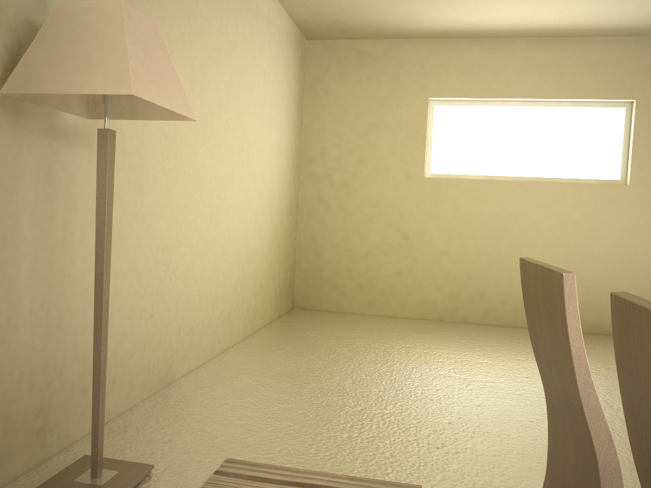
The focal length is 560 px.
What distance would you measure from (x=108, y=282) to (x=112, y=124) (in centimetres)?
92

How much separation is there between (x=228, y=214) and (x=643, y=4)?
12.8 feet

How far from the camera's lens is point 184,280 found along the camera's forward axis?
354cm

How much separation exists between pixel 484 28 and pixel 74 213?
15.0ft

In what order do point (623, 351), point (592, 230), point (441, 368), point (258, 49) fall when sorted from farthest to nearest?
1. point (592, 230)
2. point (258, 49)
3. point (441, 368)
4. point (623, 351)

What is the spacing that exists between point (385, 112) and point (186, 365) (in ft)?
11.9

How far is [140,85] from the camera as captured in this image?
187cm

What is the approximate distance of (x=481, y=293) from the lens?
598 cm

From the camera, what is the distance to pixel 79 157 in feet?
8.04

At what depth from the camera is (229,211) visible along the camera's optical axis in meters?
4.23

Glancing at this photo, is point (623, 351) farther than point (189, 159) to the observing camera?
No

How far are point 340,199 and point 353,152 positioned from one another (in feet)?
1.75

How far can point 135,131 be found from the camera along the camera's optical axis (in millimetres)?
2883

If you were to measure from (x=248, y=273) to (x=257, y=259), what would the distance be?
25cm

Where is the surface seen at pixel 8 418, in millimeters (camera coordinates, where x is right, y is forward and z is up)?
(-1195, 2125, -658)

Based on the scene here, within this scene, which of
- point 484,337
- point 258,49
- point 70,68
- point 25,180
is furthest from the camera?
point 484,337

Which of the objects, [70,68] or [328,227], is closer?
[70,68]

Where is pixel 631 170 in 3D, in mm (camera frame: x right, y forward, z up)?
(3061, 5638, 734)

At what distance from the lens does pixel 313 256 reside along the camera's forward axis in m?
6.32

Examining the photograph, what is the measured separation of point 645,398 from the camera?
55cm

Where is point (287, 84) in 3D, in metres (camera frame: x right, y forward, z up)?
(-0.37, 5.59, 1.58)

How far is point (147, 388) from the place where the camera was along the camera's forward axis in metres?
3.17

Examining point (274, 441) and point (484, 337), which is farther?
point (484, 337)
